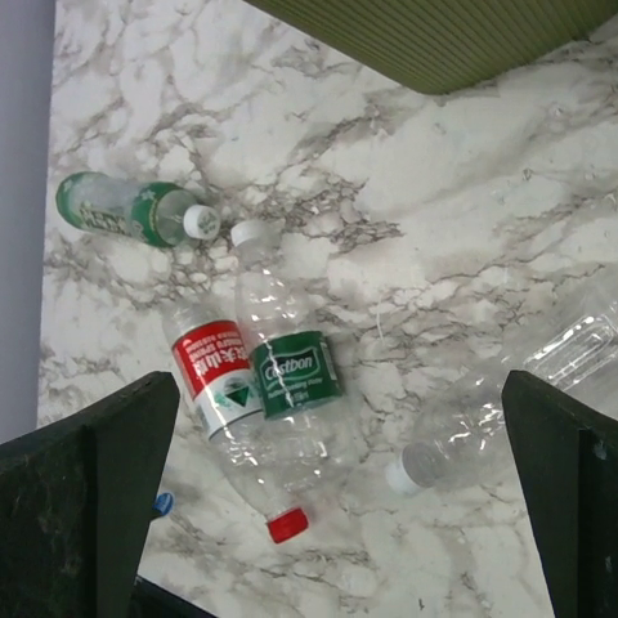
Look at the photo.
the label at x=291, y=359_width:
6 cm
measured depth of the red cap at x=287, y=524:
44 cm
